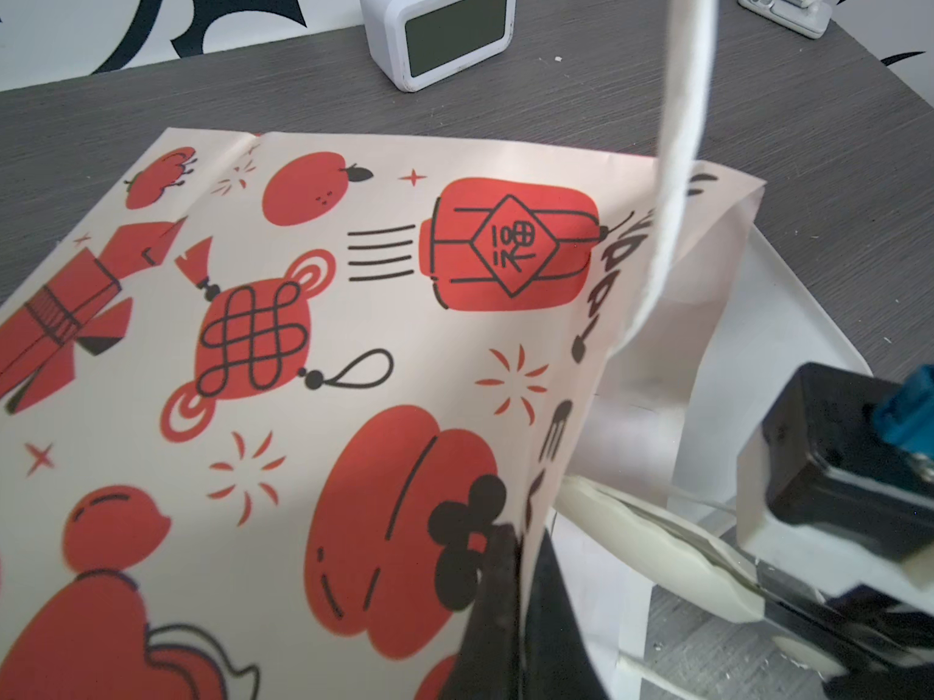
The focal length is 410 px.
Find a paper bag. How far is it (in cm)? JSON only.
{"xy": [244, 424], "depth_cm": 15.3}
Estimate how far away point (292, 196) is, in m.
0.200
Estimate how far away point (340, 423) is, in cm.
14.8
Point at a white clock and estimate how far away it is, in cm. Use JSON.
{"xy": [439, 16], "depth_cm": 33.7}
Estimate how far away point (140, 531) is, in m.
0.146
